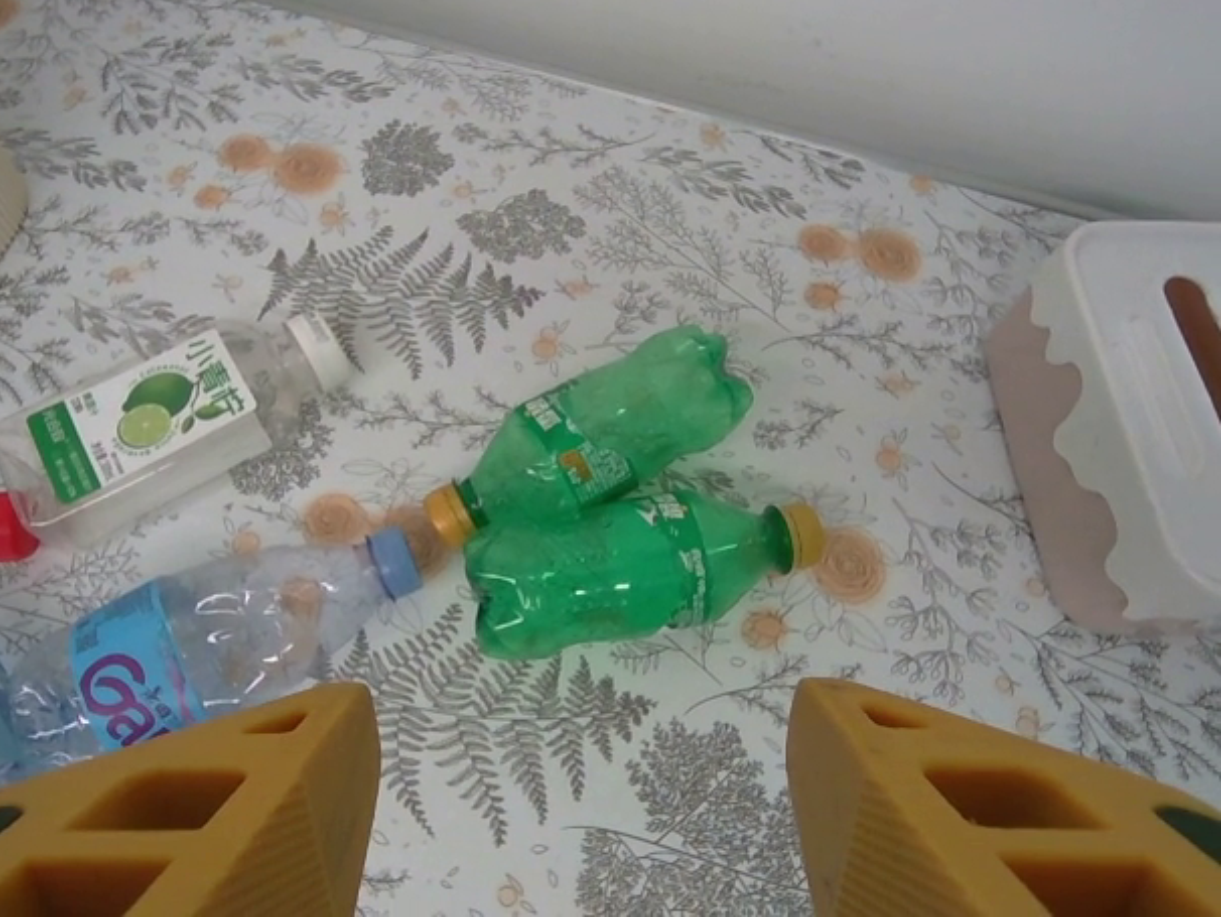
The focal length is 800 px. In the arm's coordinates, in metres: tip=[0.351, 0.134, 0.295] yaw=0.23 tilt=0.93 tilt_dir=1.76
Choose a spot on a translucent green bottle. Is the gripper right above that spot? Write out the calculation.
Translucent green bottle: pixel (631, 569)
Going straight down, the gripper lands at: (550, 804)
Offset right in the picture ≈ 0.032 m
Offset up in the picture ≈ 0.087 m
Picture right, in the arm's axes = (cos(yaw), sin(yaw)) = (cos(0.23), sin(0.23)) = (0.974, 0.228)
Picture up, in the arm's axes = (-sin(yaw), cos(yaw)) = (-0.228, 0.974)
Move = offset right × picture right + offset up × picture up = 0.032 × (0.974, 0.228) + 0.087 × (-0.228, 0.974) = (0.011, 0.092) m
New position = tip + move = (0.351, 0.134) + (0.011, 0.092) = (0.362, 0.226) m
Length of the move = √(0.011² + 0.092²) = 0.093 m
Lined up (within 0.02 m)? 0.093 ≥ 0.02, so no
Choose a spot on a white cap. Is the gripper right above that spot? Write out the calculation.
White cap: pixel (309, 331)
Going straight down, the gripper lands at: (550, 804)
Offset right in the picture ≈ -0.121 m
Offset up in the picture ≈ 0.210 m
Picture right, in the arm's axes = (cos(yaw), sin(yaw)) = (cos(0.23), sin(0.23)) = (0.974, 0.228)
Picture up, in the arm's axes = (-sin(yaw), cos(yaw)) = (-0.228, 0.974)
Move = offset right × picture right + offset up × picture up = -0.121 × (0.974, 0.228) + 0.210 × (-0.228, 0.974) = (-0.166, 0.177) m
New position = tip + move = (0.351, 0.134) + (-0.166, 0.177) = (0.185, 0.311) m
Length of the move = √((-0.166)² + 0.177²) = 0.243 m
Lined up (within 0.02 m)? 0.243 ≥ 0.02, so no
